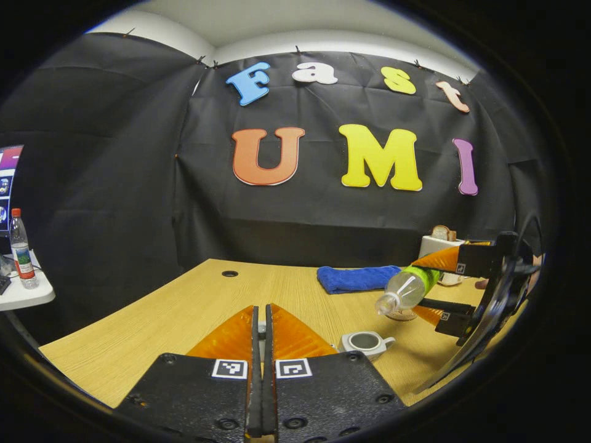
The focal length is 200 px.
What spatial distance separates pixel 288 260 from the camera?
2.510ft

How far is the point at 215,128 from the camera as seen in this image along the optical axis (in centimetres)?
78.8

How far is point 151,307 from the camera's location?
0.966 ft

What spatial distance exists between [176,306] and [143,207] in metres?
0.539

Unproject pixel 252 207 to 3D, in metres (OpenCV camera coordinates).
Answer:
(-0.172, -0.064, 0.770)

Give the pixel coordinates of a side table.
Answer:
(14, 295)

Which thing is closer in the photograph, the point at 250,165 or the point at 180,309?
the point at 180,309

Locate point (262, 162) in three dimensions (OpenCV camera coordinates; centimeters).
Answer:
(-13.1, -28.0, 78.1)

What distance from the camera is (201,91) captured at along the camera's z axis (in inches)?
30.92

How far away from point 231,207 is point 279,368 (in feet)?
2.539

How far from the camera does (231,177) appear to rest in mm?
785

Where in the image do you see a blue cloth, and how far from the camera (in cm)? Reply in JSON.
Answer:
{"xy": [356, 278], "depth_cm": 56.6}

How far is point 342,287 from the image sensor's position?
0.510m

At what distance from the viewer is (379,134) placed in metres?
0.707

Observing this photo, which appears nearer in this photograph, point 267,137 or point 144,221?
point 144,221

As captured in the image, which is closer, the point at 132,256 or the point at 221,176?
the point at 132,256

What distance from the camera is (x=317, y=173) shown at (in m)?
0.751

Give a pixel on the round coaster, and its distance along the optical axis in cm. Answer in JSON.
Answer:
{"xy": [401, 316], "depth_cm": 34.3}

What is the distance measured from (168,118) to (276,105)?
53.1cm

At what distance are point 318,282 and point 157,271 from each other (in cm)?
67.2

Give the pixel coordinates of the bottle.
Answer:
[409, 287]

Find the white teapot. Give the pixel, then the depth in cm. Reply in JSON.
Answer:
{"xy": [366, 342], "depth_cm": 20.5}

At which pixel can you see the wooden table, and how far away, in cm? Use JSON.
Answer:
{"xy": [161, 320], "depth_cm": 26.0}
